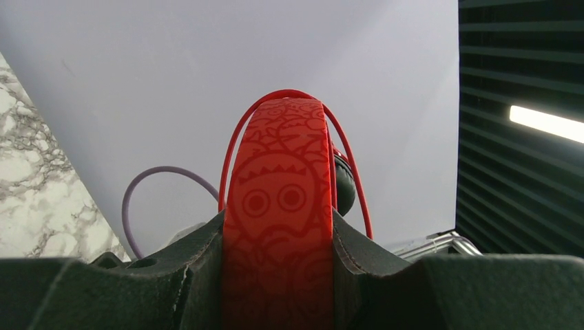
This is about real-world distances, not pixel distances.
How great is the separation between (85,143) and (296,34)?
532 millimetres

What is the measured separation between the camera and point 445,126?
797 mm

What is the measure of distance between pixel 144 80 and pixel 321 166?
656 mm

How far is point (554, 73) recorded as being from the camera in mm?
1645

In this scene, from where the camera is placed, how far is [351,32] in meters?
0.666

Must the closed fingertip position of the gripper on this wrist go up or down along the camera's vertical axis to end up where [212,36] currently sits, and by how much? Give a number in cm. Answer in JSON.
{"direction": "up", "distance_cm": 29.9}

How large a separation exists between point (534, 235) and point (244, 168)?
2.625m

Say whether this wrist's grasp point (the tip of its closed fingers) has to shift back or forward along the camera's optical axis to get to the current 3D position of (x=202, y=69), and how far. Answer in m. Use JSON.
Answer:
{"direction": "forward", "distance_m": 0.501}

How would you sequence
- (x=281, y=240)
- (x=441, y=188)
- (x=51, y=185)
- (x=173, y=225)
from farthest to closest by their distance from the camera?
(x=441, y=188)
(x=173, y=225)
(x=51, y=185)
(x=281, y=240)

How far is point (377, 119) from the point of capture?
0.760 metres

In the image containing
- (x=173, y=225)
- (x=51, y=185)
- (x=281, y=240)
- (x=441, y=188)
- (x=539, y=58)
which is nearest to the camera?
(x=281, y=240)

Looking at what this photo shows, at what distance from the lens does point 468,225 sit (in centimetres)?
271.3

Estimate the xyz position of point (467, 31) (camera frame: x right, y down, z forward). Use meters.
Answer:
(1.220, -0.963, 2.078)

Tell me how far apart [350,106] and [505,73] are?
1.753m

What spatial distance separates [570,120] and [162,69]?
6.593 ft

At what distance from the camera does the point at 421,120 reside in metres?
0.779

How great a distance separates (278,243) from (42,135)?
695 millimetres

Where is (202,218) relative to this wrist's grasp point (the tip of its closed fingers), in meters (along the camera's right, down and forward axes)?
(-0.241, 0.115, 0.648)

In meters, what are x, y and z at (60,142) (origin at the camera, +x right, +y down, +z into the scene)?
(-0.498, -0.055, 0.626)

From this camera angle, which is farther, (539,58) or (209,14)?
(539,58)

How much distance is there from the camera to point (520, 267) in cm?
3.4

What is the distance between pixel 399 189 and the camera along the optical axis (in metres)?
0.861

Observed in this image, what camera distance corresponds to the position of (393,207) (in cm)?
88.6

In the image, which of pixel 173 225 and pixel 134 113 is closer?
pixel 134 113

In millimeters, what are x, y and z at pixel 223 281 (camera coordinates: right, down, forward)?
(-23, 37, 98)

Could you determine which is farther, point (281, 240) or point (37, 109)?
point (37, 109)

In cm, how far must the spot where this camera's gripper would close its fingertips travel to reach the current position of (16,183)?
56.3
